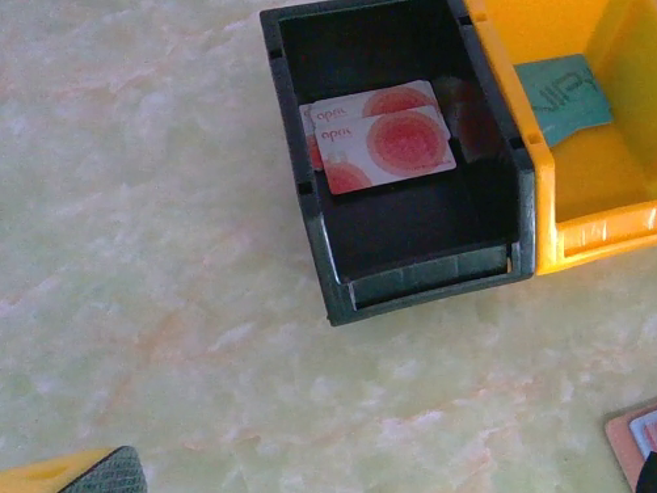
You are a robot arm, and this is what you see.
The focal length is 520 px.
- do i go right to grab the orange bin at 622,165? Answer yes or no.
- yes
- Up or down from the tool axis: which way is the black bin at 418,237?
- The gripper should go down.
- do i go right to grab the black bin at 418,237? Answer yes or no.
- yes
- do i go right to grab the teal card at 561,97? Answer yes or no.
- yes
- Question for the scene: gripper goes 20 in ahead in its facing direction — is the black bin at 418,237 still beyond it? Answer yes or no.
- no
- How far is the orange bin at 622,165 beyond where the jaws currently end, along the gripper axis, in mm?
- Looks like 282 mm.
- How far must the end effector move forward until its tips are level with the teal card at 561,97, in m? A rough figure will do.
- About 0.32 m, forward only.
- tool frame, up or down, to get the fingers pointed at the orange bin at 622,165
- Go down.
